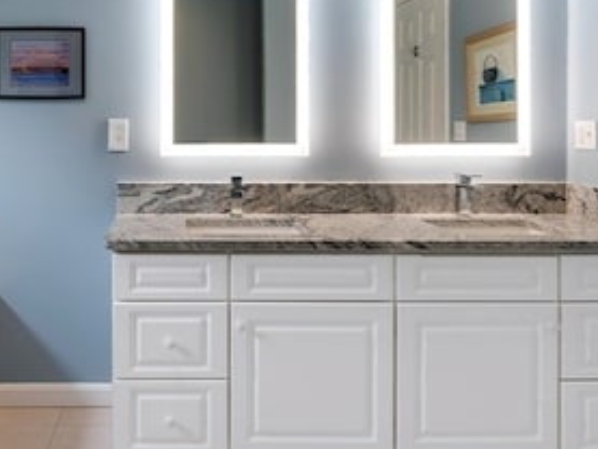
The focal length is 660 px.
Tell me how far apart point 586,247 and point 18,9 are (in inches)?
85.8

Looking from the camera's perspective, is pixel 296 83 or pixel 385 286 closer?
pixel 385 286

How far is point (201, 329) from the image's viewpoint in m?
2.13

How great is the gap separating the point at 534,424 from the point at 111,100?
1833 mm

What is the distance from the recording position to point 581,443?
2389 mm

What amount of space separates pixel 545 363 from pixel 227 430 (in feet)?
3.33

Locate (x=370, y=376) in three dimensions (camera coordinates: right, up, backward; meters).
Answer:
(0.20, -0.46, -2.24)

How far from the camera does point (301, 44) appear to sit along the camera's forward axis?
8.65ft

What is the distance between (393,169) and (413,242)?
639 mm

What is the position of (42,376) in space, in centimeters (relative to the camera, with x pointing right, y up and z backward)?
(-105, -62, -265)

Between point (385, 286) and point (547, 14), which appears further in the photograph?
point (547, 14)

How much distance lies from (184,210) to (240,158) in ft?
1.01

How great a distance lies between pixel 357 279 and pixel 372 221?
1.42 ft

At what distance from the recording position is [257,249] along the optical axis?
2.12 meters

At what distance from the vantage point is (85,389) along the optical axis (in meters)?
2.68

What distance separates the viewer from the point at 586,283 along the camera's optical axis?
232cm

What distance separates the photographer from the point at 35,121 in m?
2.48

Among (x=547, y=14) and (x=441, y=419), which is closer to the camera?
(x=441, y=419)

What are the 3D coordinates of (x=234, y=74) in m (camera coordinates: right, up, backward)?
(-0.26, 0.61, -2.61)

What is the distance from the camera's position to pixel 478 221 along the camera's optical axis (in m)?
2.73

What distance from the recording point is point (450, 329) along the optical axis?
2262 millimetres
